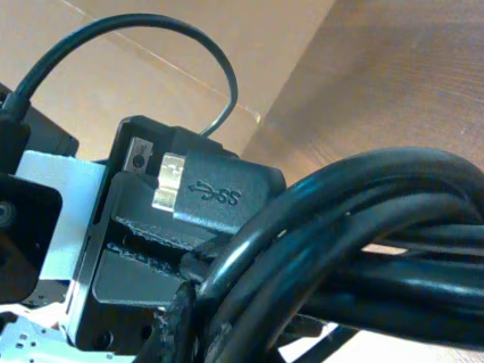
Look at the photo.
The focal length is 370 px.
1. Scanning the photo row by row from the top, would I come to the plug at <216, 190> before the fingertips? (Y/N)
Y.
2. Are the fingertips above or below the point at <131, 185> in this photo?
The fingertips appear below the point at <131, 185> in the photo.
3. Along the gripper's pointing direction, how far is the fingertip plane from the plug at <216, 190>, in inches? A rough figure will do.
That'd be 1 in.
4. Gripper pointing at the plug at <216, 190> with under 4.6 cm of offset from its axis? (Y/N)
Y
